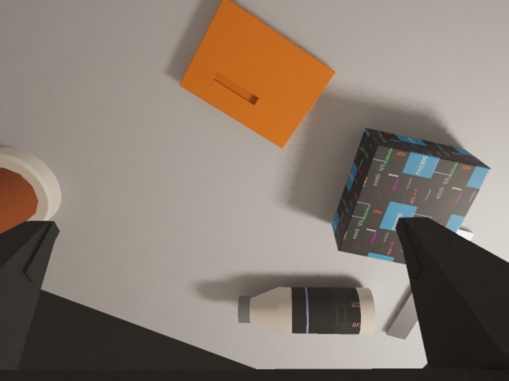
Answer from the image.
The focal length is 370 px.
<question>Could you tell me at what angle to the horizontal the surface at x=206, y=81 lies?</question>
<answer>0 deg.</answer>
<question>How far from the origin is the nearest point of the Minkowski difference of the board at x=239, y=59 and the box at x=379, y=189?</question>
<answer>6 centimeters.</answer>
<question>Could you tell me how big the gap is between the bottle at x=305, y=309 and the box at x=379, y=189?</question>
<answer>6 centimeters.</answer>
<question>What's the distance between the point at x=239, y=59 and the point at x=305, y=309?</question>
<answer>26 centimeters.</answer>
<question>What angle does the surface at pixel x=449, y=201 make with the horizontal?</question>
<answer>0 deg.</answer>
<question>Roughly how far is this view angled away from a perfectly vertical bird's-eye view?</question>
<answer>26 deg.</answer>
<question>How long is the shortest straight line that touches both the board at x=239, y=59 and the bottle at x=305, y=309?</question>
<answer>16 centimeters.</answer>
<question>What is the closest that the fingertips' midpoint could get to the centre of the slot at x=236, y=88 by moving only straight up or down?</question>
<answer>2 centimeters.</answer>
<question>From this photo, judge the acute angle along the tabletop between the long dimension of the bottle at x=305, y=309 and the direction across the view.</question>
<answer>2 deg.</answer>
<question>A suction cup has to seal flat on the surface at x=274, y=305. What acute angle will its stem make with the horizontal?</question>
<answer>34 deg.</answer>
